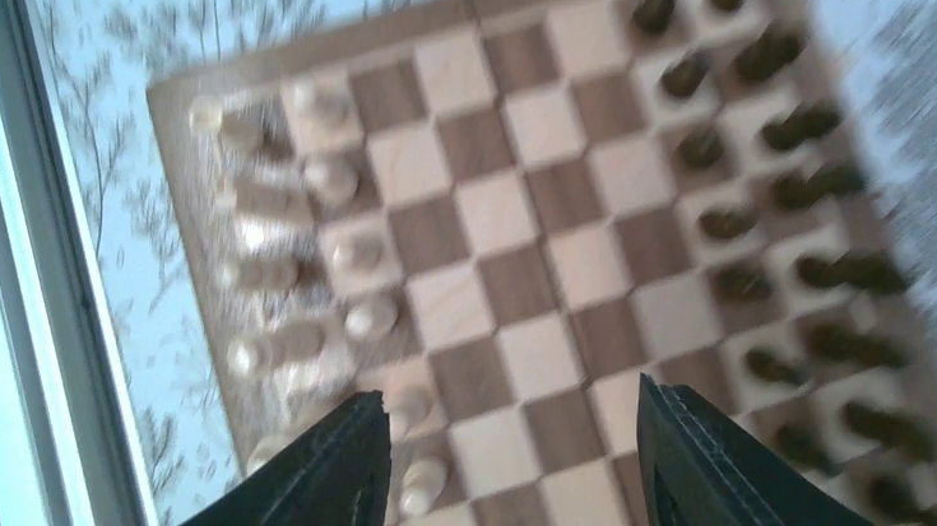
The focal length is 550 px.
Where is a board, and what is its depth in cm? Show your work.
Position in the image: (482, 210)
Edge pixels: (224, 397), (877, 214)
Apparent size = √((877 − 224)² + (397 − 214)²) = 678 px
True size ≈ 28.3 cm
Depth = focal length × true size / apparent size = 550 × 28.3 / 678 = 23.0 cm
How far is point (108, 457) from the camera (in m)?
0.24
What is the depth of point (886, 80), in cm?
26.2
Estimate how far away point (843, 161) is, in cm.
23.3
